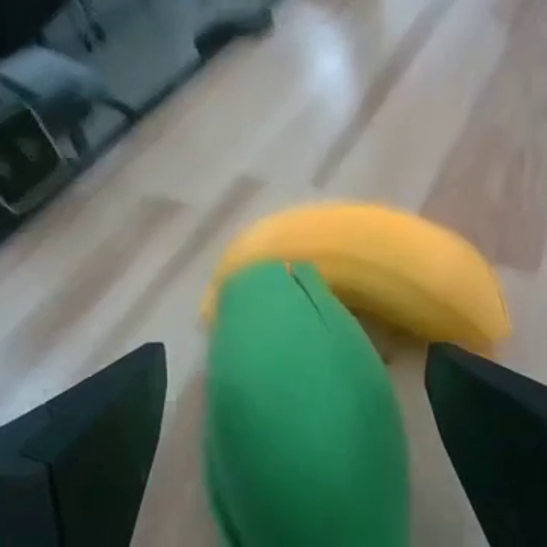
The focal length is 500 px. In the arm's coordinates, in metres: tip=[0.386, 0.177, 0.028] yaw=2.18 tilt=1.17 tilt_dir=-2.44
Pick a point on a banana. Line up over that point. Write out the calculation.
Banana: at (406, 272)
Going straight down, the gripper lands at: (298, 361)
Gap right in the image ≈ 0.031 m
Gap up in the image ≈ 0.036 m
Image right, in the arm's axes = (cos(yaw), sin(yaw)) = (cos(2.18), sin(2.18)) = (-0.572, 0.820)
Image up, in the arm's axes = (-sin(yaw), cos(yaw)) = (-0.820, -0.572)
Move = gap right * image right + gap up * image up = 0.031 * (-0.572, 0.820) + 0.036 * (-0.820, -0.572) = (-0.047, 0.005) m
Target = tip + move = (0.386, 0.177) + (-0.047, 0.005) = (0.339, 0.182) m
Distance to move = sqrt((-0.047)^2 + 0.005^2) = 0.047 m
Lined up before the move (within 0.02 m)? 0.047 >= 0.02, so no
